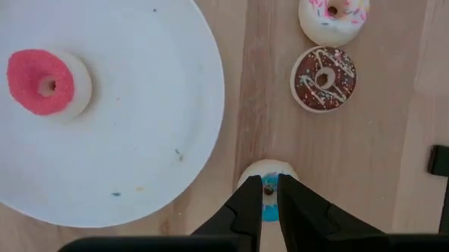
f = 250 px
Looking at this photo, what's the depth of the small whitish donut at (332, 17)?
17.2cm
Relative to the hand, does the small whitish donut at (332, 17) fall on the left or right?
right
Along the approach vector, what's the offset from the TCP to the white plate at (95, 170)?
6.6cm
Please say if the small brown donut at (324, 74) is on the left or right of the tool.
right
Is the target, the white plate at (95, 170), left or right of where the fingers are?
left
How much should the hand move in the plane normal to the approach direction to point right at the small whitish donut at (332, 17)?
5.1cm to the right, 7.6cm up
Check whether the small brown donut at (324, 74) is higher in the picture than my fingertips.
yes
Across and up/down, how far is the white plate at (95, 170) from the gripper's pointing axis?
12.2cm to the left, 3.0cm down
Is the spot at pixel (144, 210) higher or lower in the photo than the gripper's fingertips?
lower
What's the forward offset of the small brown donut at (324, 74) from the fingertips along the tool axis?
9.2cm
